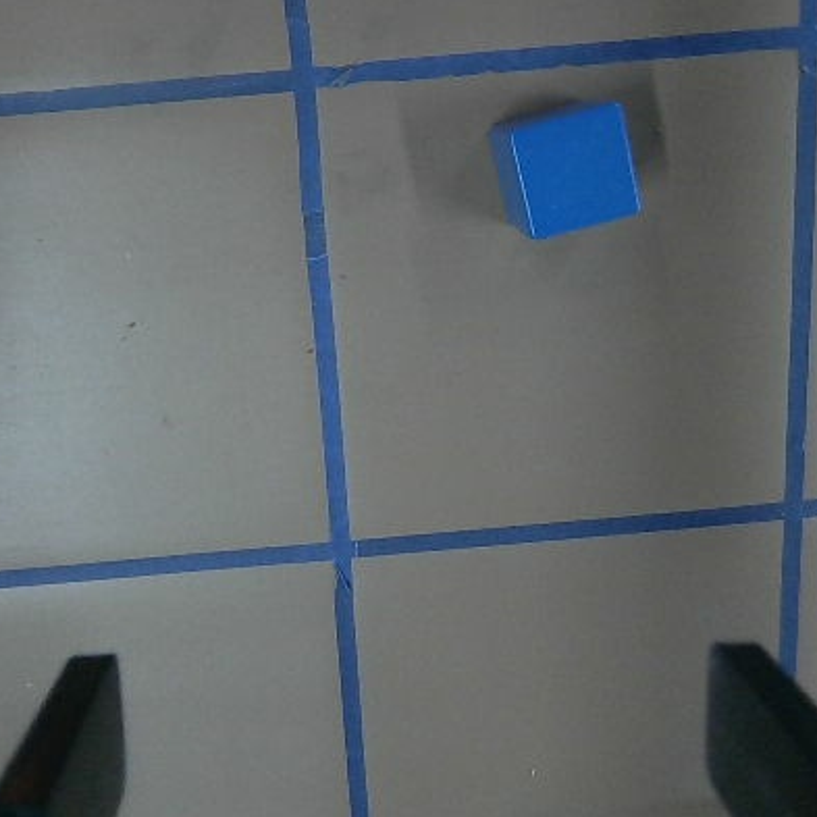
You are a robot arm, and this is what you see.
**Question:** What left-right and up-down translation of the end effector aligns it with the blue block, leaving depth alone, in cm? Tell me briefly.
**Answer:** Translate 8.3 centimeters to the right and 9.8 centimeters up.

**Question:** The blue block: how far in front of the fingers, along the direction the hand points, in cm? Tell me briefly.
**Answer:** Close to 26.2 centimeters.

